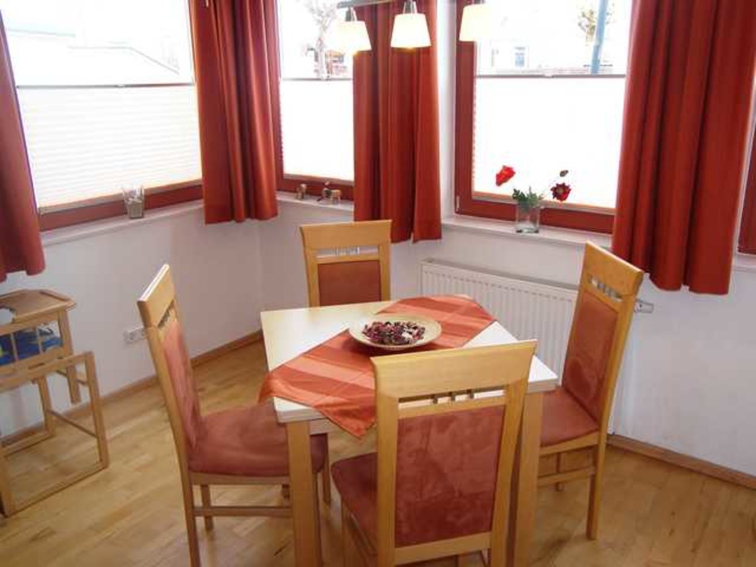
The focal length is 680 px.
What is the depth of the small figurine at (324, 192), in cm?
383.7
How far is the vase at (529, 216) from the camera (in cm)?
309.8
